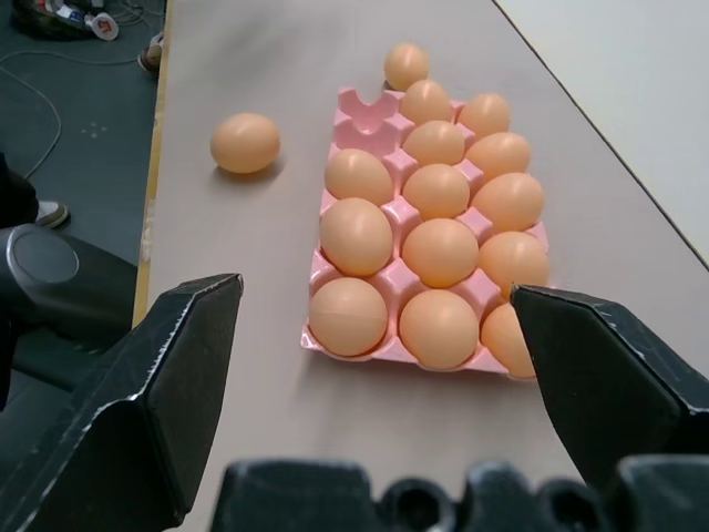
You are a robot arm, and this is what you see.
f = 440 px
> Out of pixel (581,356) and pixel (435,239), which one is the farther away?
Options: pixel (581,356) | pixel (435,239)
pixel (435,239)
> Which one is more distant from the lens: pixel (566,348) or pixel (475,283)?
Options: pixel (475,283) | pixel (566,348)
pixel (475,283)
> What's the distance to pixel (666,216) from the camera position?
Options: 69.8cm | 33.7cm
33.7cm
